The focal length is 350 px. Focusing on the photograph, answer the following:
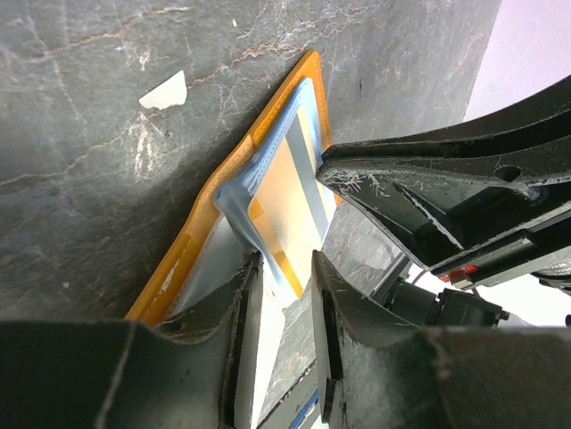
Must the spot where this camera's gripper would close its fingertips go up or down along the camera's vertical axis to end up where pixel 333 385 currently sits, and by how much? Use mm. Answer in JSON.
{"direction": "down", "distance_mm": 19}

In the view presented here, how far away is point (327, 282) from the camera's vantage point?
0.107 meters

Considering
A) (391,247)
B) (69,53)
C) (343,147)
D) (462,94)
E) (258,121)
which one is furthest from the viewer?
(462,94)

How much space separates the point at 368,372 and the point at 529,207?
141mm

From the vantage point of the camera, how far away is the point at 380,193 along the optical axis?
171 millimetres

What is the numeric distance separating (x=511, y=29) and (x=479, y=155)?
59.4 centimetres

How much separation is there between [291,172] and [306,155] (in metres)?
0.014

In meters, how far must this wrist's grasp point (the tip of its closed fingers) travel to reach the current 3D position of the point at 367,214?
0.056

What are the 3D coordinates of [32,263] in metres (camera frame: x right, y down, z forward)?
(-0.062, 0.011, 0.083)

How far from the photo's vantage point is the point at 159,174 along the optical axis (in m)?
0.106

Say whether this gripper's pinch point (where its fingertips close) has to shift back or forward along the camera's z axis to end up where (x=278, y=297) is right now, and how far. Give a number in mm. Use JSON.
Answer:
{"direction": "forward", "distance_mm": 32}

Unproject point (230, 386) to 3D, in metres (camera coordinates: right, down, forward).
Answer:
(-0.012, 0.035, 0.071)

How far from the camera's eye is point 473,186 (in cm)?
15.9

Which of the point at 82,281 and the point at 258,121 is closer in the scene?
the point at 82,281

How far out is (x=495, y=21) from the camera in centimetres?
59.7

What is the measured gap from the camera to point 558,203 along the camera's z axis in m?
0.143

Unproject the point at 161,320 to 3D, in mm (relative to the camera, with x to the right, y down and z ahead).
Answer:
(-46, 37, 124)

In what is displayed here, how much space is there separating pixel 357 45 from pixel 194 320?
169 millimetres

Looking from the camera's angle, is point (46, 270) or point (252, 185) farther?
point (252, 185)

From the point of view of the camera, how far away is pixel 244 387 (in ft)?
0.296

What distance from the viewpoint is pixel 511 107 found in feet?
0.537

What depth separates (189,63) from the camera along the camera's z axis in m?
0.102

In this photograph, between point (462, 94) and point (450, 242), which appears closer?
point (450, 242)

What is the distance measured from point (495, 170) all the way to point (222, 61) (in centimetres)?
11.7

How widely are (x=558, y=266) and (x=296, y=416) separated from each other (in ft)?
0.850

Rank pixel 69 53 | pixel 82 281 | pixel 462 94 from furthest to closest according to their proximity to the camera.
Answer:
pixel 462 94
pixel 82 281
pixel 69 53

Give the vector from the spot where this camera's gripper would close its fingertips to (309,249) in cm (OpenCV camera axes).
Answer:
(1.2, -0.1, 4.6)
